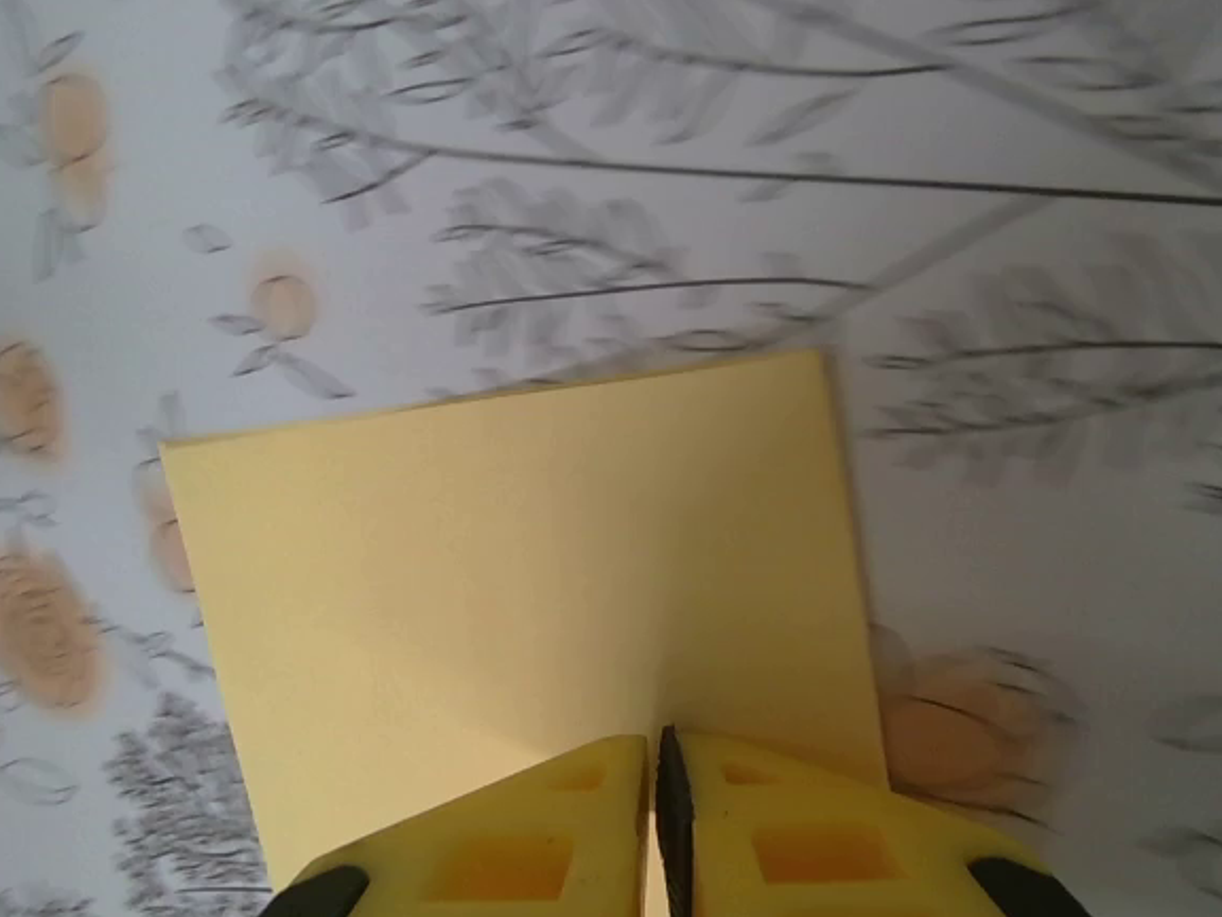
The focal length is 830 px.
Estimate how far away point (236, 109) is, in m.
0.099
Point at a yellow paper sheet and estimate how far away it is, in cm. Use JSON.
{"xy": [463, 591], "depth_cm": 9.9}
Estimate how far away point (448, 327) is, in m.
0.093
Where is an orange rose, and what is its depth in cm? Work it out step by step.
Location: (35, 623)
Edge pixels: (0, 554), (77, 708)
Apparent size = sqrt((77 - 0)^2 + (708 - 554)^2) = 172 px
True size: about 2.9 cm
Distance from the camera = focal length * true size / apparent size = 830 * 2.9 / 172 = 14.0 cm
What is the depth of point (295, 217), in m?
0.099
